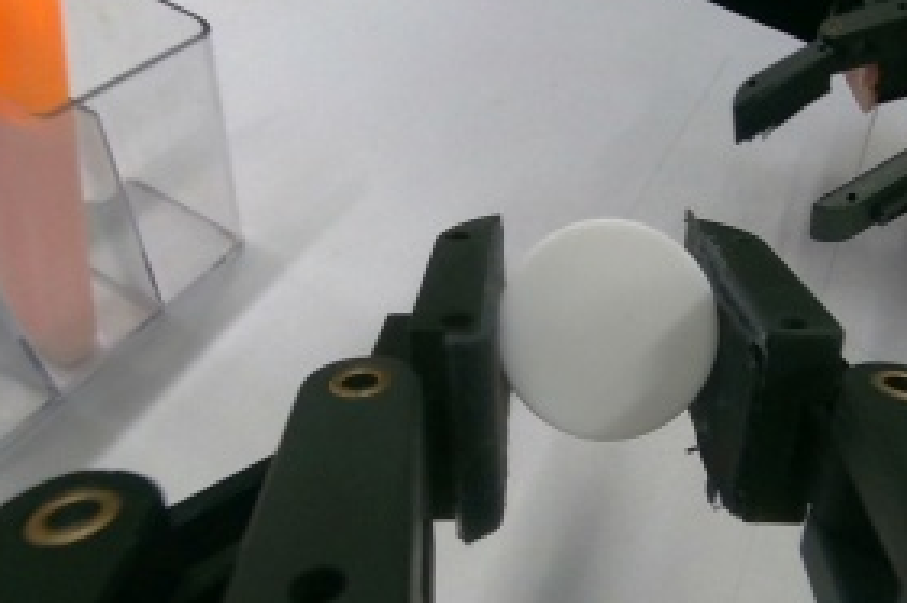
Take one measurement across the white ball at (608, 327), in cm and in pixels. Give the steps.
Physical size ≈ 2.9 cm
Endpoints: (608, 220), (608, 440)
Apparent size = 440 - 220 = 220 px
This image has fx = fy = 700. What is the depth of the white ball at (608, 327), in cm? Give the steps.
Depth = focal length × physical size / apparent size = 700 × 2.9 / 220 = 9.2 cm
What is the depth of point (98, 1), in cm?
20.3
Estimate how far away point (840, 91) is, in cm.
42.5
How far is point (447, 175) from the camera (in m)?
0.307
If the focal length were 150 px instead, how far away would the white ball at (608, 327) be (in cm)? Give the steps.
Depth = focal length × physical size / apparent size = 150 × 2.9 / 220 = 2.0 cm
